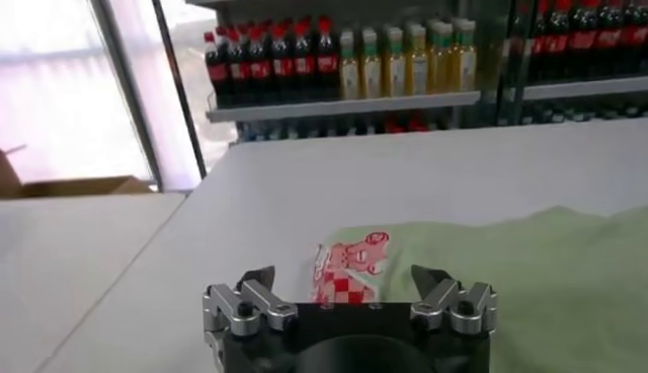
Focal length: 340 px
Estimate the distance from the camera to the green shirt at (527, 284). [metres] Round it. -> 0.27 m
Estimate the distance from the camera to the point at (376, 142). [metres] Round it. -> 0.56 m
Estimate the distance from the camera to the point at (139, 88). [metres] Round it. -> 1.78 m
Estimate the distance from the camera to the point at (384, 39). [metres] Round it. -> 1.08 m
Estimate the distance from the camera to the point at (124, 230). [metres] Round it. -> 0.39 m
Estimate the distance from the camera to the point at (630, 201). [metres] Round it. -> 0.36 m
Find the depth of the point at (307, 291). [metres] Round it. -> 0.29 m
